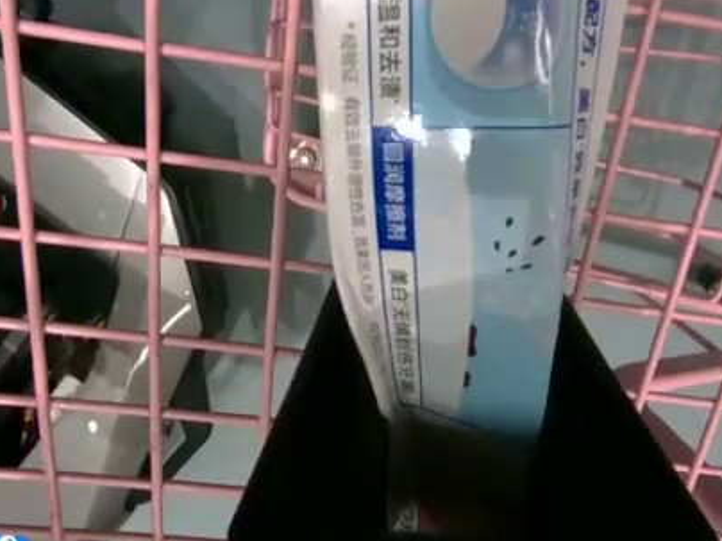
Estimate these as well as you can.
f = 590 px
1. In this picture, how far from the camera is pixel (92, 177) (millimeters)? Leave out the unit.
539
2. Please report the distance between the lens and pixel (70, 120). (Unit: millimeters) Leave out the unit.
518
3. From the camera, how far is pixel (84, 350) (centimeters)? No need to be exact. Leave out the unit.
61
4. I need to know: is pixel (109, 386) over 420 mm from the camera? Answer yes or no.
yes
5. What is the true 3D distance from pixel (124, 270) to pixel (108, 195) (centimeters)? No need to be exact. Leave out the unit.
7
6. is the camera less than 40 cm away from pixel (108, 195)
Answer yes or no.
no
